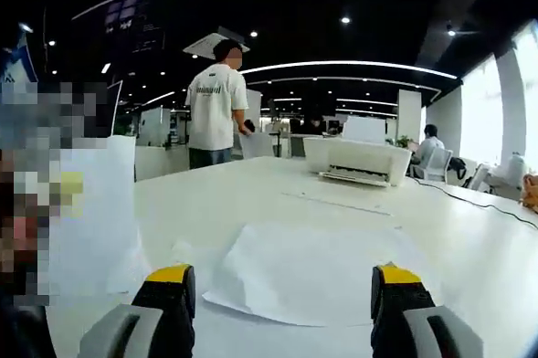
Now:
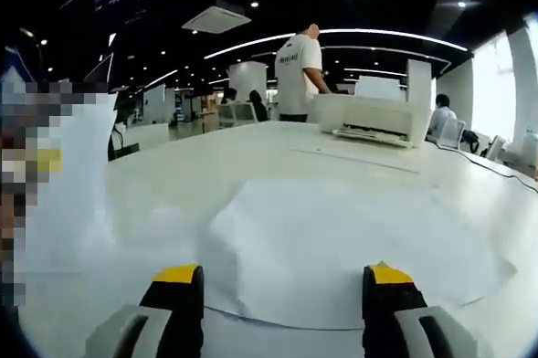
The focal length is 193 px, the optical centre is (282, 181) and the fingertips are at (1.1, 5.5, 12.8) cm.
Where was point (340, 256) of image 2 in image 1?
[324, 287]
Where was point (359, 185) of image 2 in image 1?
[337, 229]
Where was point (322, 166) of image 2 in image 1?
[307, 211]
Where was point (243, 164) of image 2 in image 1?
[243, 207]
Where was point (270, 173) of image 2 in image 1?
[265, 217]
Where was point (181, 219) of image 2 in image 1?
[199, 254]
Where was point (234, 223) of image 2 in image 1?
[238, 259]
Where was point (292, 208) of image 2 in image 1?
[283, 249]
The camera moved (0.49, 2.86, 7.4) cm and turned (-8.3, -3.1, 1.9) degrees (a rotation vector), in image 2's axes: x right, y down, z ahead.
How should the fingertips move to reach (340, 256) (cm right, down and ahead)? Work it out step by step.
Match in image 1: (324, 287)
Lens distortion: too large to triangulate
Depth by eye: about 13.5 cm
Right of the camera: about 4.4 cm
Down from the camera: about 5.7 cm
From the fingertips = (right, down, depth) - fingertips = (4.4, 5.7, 13.5) - (1.1, 5.5, 12.8) = (3.3, 0.2, 0.7) cm
Between the fingers? maybe
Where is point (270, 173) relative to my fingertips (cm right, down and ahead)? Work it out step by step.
Match in image 1: (265, 217)
Lens distortion: too large to triangulate
Depth by eye: about 30.1 cm
Right of the camera = (x - centre x) * depth / focal length = (270 - 282) * 30.1 / 193 = -1.9 cm
Down from the camera = (y - centre y) * depth / focal length = (173 - 181) * 30.1 / 193 = -1.2 cm
From the fingertips = (right, down, depth) - fingertips = (-1.9, -1.2, 30.1) - (1.1, 5.5, 12.8) = (-3.0, -6.7, 17.3) cm
Between the fingers? no
